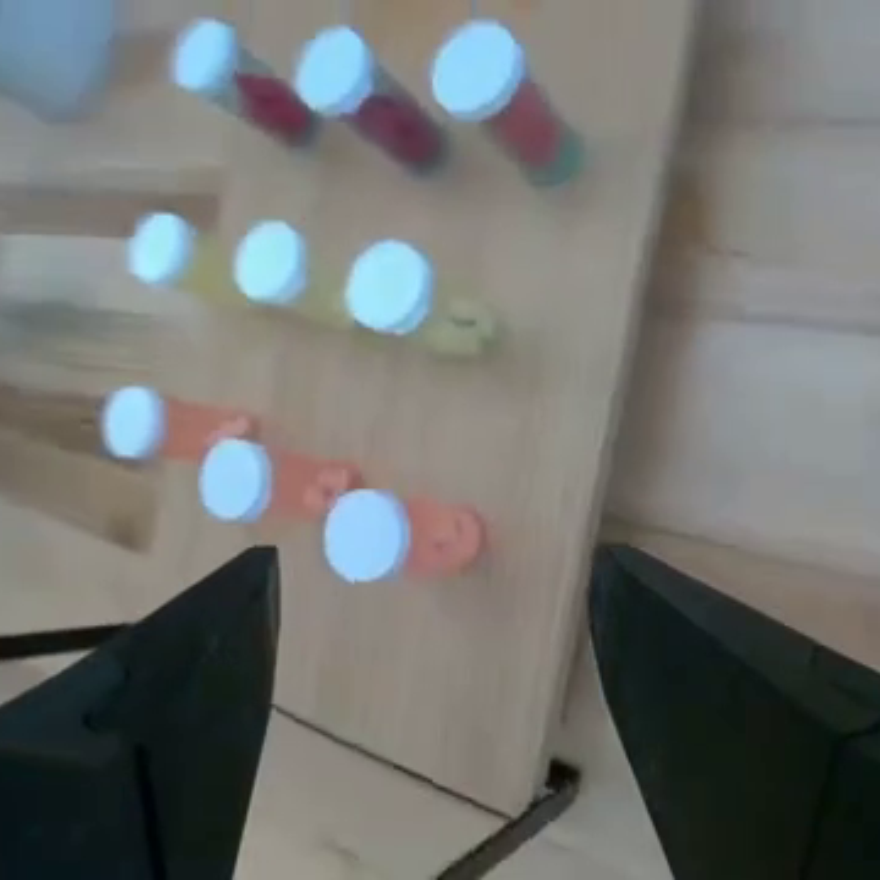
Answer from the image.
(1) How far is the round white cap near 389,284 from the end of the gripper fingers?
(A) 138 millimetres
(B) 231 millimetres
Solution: A
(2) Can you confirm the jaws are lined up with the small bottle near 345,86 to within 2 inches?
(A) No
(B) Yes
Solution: A
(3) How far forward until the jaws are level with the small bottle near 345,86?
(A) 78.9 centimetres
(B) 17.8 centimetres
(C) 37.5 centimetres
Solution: B
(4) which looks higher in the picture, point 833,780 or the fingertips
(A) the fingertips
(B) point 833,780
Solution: A
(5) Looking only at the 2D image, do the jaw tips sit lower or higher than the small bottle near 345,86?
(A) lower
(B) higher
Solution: A
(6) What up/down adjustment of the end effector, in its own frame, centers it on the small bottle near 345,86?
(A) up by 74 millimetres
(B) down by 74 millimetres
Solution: A
